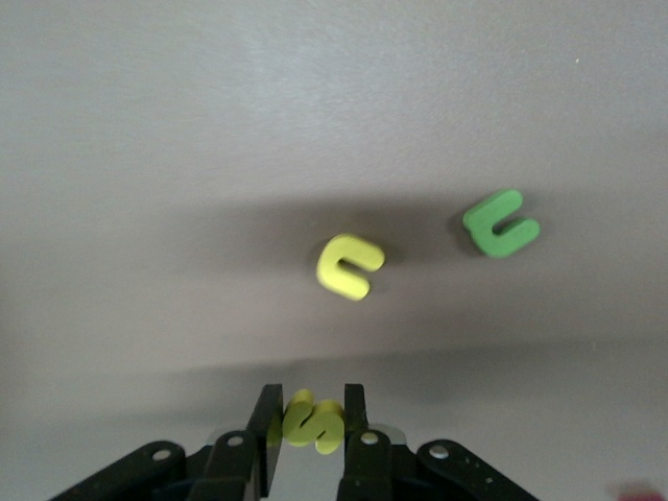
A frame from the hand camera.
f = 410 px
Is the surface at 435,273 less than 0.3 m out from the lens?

Yes.

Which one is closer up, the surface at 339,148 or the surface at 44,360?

The surface at 339,148.

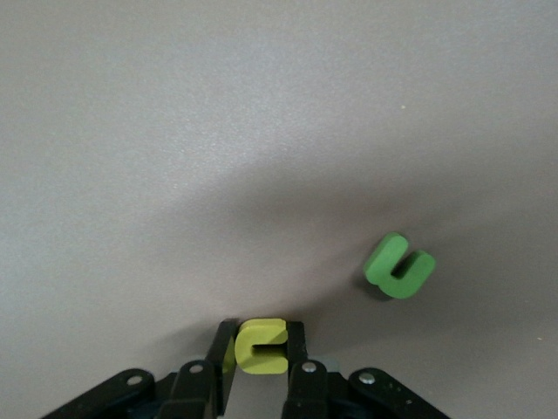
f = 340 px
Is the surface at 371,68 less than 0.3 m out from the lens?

Yes.

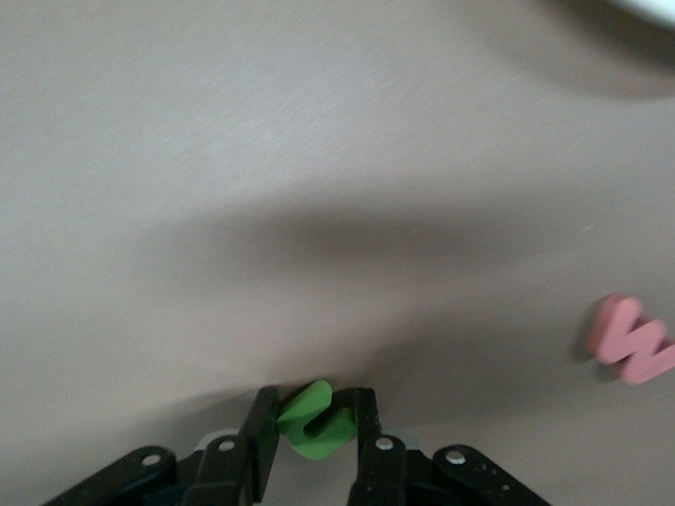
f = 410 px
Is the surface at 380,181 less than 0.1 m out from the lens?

No.

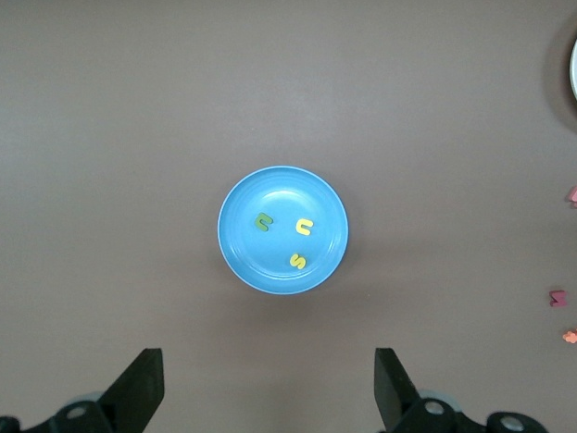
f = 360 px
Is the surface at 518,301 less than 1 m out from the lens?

Yes.

